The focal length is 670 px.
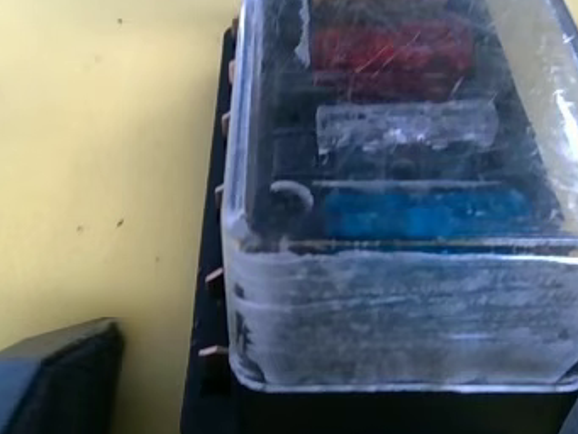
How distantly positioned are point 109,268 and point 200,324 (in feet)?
0.10

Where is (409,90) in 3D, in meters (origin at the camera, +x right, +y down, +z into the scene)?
(0.014, -0.015, 0.081)

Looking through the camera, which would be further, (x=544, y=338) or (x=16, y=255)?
(x=16, y=255)

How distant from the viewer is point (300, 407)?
74 millimetres

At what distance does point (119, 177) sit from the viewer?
4.99 inches

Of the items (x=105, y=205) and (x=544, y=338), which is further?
(x=105, y=205)

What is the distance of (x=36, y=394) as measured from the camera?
2.70 inches

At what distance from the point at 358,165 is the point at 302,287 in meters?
0.01

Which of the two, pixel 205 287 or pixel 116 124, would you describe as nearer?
pixel 205 287

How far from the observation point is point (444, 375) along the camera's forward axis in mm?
73

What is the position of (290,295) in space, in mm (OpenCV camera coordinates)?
(0, 8, 66)

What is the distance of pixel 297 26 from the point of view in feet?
0.30

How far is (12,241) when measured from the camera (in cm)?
11.6

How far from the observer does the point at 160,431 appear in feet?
0.30

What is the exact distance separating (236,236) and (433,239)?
0.02 metres

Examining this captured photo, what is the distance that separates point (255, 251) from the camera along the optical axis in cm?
6.3

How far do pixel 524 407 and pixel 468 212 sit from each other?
0.03 meters

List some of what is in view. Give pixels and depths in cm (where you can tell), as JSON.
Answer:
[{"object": "clear cover", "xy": [422, 104]}, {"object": "small fuses", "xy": [394, 51], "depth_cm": 8.7}]
